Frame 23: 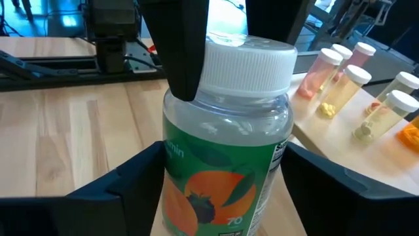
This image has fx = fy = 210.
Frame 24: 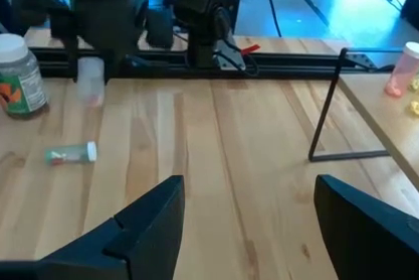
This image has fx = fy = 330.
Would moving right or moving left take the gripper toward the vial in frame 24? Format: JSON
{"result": "left"}
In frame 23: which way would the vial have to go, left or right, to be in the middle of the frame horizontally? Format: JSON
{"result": "left"}
